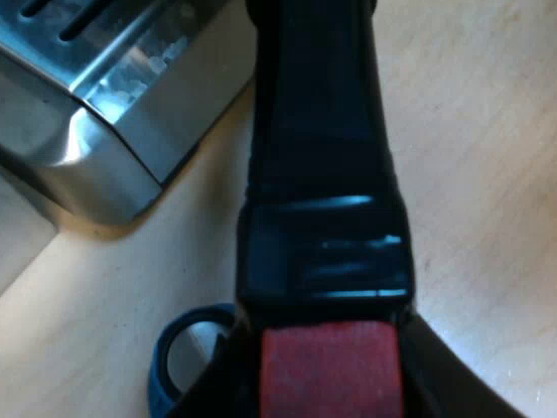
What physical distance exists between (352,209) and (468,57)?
187mm

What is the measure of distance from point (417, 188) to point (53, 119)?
0.131 metres

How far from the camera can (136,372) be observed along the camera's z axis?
0.210 meters

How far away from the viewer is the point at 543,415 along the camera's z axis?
0.666 feet

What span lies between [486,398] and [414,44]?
0.204 m

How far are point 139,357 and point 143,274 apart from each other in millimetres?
29

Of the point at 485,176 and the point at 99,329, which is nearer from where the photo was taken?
the point at 99,329

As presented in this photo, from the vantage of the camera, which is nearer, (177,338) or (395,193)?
(395,193)

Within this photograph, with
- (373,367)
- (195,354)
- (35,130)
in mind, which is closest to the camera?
(373,367)

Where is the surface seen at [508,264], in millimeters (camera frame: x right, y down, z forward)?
(85, 20, 223)

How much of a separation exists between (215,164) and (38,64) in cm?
7.4

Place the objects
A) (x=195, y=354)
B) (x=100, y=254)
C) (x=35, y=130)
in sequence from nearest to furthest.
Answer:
(x=35, y=130)
(x=195, y=354)
(x=100, y=254)

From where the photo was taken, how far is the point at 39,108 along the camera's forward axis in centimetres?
18.7

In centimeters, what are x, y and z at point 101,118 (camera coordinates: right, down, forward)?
(-5.3, -2.7, 18.7)

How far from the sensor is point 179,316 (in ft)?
0.697

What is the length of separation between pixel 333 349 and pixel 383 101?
0.177 meters

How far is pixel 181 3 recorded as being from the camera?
7.91 inches

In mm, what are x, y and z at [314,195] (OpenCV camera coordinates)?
(6, -2, 97)

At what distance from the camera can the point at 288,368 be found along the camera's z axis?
0.088m

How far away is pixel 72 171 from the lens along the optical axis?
18.8cm

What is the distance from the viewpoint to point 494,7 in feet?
0.877

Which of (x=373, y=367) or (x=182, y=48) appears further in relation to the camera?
(x=182, y=48)

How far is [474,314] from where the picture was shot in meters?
0.216
